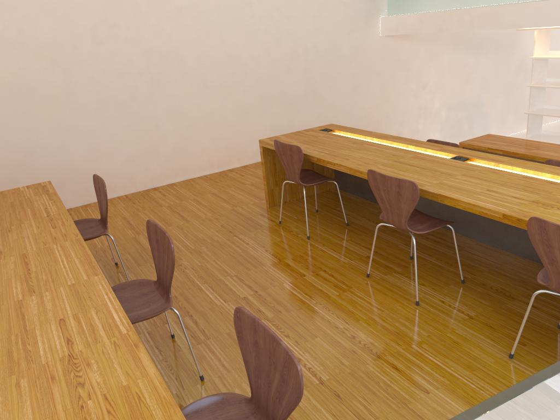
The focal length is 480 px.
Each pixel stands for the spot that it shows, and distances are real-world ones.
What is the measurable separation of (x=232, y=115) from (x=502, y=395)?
15.8 ft

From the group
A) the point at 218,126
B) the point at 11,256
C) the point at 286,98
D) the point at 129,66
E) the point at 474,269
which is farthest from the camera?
the point at 286,98

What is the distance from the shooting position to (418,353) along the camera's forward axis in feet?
7.40

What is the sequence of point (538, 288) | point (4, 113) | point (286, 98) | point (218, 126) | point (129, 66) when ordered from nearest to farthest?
point (538, 288) → point (4, 113) → point (129, 66) → point (218, 126) → point (286, 98)

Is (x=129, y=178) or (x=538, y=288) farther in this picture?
(x=129, y=178)

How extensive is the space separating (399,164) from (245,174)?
2570 millimetres

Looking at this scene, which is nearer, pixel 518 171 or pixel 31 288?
pixel 31 288

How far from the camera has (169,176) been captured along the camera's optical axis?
5.25 meters

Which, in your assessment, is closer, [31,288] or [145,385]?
[145,385]

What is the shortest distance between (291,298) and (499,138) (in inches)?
157

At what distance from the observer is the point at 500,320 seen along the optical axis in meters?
2.43

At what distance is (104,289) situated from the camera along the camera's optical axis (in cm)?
186

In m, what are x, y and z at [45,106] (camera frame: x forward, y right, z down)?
(4.47, -2.16, -0.95)

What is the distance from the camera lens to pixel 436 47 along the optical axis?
6730 millimetres

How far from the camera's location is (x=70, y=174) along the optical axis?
4729 millimetres

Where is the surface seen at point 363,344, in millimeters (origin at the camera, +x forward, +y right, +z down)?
(2356, 405, 655)

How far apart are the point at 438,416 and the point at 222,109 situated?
416cm

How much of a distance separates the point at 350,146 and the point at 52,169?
114 inches

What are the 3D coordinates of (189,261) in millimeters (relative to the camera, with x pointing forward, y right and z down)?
(3408, -636, 363)

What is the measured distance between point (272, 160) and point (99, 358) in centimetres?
287

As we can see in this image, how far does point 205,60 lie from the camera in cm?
512

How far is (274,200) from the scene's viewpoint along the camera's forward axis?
427 centimetres

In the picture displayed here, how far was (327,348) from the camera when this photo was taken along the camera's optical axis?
236 centimetres
